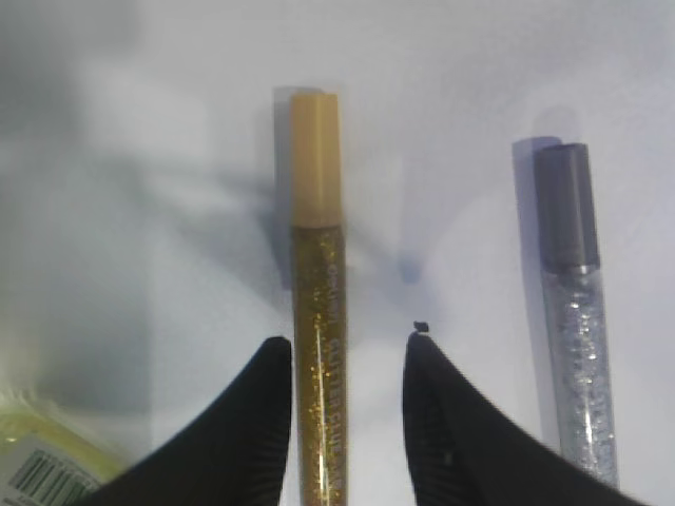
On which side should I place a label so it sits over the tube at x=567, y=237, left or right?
right
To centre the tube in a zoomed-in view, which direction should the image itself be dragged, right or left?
left
